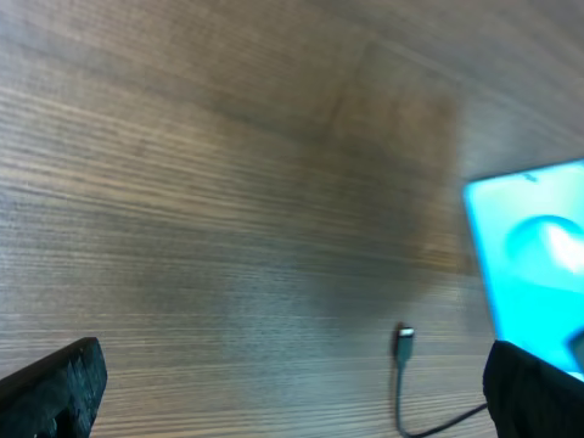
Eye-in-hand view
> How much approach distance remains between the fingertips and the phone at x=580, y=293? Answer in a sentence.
The forward distance from the fingertips along the tool axis to the phone at x=580, y=293 is 10.5 centimetres.
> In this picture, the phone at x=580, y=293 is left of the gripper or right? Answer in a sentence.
With the gripper as reference, the phone at x=580, y=293 sits to the right.
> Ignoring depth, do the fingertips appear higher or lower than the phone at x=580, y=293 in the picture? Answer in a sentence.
In the picture, the fingertips appear lower than the phone at x=580, y=293.
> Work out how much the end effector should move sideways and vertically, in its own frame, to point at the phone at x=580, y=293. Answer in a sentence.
The alignment correction needed for the phone at x=580, y=293 in the gripper frame is 15.5 centimetres right and 5.9 centimetres down.
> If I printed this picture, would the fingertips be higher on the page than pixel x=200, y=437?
Yes.
